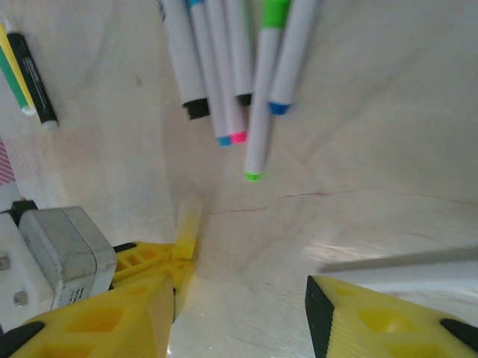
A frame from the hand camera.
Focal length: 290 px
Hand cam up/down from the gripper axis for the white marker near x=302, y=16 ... up
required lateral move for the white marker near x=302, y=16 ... right
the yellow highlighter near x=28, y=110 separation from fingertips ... 39 centimetres
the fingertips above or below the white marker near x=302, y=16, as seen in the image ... below
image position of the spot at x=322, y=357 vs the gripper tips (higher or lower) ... lower
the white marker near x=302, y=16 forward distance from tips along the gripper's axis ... 6 centimetres
